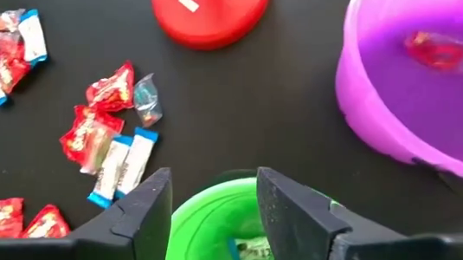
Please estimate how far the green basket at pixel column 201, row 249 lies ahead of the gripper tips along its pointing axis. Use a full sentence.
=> Depth-wise, along the approach, the green basket at pixel column 201, row 249 lies in front of the fingers by 5.0 inches.
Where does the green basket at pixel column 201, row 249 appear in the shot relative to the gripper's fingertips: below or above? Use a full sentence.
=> The green basket at pixel column 201, row 249 appears below the gripper's fingertips in the shot.
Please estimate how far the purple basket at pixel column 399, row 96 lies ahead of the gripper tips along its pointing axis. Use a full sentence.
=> Depth-wise, along the approach, the purple basket at pixel column 399, row 96 lies in front of the fingers by 7.2 inches.
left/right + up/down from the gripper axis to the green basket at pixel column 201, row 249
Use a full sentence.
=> Aligning the claw with the green basket at pixel column 201, row 249 in the tool frame takes 0.1 inches to the left and 6.0 inches down.
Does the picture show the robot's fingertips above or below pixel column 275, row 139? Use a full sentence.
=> In the picture, the robot's fingertips are below pixel column 275, row 139.
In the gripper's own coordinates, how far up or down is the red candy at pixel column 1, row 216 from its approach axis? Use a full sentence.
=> In the tool frame, the vertical correction needed to align with the red candy at pixel column 1, row 216 is 8.1 inches down.
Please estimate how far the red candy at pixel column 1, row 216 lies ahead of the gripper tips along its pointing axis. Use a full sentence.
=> Depth-wise, along the approach, the red candy at pixel column 1, row 216 lies in front of the fingers by 9.6 inches.
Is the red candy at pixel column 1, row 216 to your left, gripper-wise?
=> yes
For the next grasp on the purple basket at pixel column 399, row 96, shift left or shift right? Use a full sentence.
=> Relative to the gripper, the purple basket at pixel column 399, row 96 is on the right.
